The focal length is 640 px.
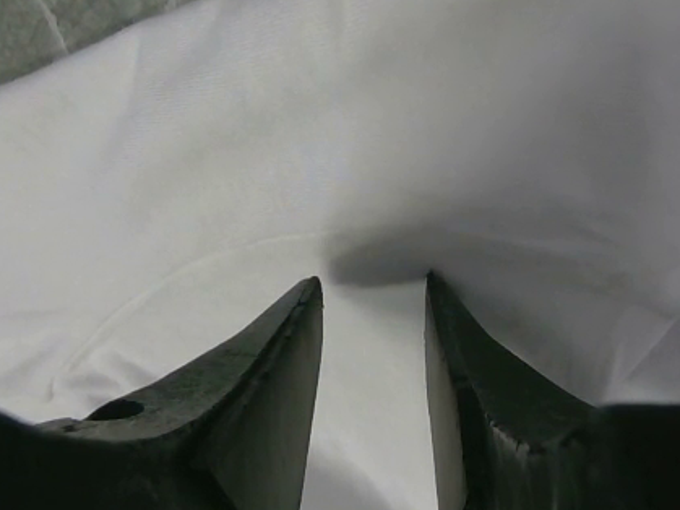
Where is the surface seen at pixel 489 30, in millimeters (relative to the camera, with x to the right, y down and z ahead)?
(26, -40, 109)

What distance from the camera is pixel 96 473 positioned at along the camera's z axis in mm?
48

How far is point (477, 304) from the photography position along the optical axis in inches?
5.70

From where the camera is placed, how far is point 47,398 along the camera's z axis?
0.25 m

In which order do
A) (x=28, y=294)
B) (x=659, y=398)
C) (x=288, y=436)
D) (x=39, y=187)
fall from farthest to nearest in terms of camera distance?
(x=28, y=294) > (x=39, y=187) > (x=659, y=398) > (x=288, y=436)

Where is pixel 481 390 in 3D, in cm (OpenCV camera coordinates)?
(1.9, 1.8, 8.3)

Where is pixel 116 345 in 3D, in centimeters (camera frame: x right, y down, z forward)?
(-7.1, 2.8, 21.1)

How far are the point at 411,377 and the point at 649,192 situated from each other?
0.266 ft

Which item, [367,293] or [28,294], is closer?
[367,293]

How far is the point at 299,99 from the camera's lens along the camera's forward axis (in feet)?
0.43

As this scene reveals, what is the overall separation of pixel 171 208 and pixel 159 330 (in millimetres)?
47

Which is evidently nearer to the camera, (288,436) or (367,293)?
(288,436)

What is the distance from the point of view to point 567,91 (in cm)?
11.0

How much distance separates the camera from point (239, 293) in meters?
0.18

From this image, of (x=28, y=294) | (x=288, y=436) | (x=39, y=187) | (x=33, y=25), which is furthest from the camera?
(x=28, y=294)

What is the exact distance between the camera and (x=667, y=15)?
0.310 feet

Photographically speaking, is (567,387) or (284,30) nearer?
(284,30)

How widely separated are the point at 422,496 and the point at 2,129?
0.16 m

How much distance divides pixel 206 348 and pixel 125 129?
6.8 centimetres

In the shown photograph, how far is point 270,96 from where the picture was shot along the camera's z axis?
0.438 ft

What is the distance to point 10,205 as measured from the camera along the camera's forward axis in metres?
0.20

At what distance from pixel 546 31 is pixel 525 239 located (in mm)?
44

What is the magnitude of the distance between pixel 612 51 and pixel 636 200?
1.12 inches
